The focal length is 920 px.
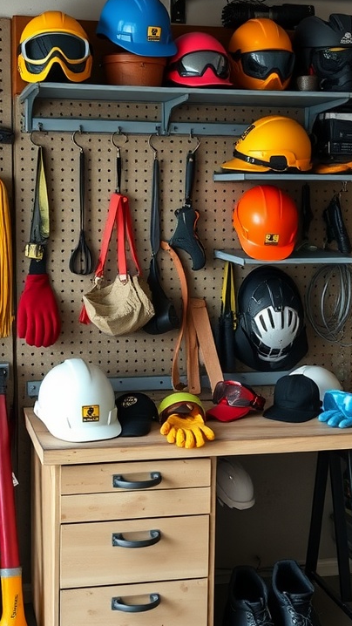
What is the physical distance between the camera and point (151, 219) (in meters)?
3.75

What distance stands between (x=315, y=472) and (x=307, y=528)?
0.99 feet

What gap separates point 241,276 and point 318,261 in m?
0.45

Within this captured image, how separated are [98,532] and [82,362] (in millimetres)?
594

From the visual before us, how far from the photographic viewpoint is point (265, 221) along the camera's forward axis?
11.5ft

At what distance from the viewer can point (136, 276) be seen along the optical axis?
3.66 m

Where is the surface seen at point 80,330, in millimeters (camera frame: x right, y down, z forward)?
(-385, 72, 3730)

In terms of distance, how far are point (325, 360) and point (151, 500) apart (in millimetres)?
1163

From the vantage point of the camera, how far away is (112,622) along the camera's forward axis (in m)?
3.20

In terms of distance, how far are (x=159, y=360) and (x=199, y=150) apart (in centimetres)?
88

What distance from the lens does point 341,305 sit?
156 inches

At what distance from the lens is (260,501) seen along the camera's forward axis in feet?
13.6

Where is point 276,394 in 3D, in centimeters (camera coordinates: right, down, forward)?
(39, 31, 354)

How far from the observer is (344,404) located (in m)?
3.43

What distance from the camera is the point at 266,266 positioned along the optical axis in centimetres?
383

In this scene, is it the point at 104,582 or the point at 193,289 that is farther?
the point at 193,289

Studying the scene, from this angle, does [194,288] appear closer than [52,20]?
No

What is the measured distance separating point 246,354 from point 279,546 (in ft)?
3.25

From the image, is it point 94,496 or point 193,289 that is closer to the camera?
point 94,496

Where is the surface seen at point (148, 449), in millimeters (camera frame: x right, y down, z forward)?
(-93, 462, 3144)

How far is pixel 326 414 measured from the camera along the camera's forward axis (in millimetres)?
3440
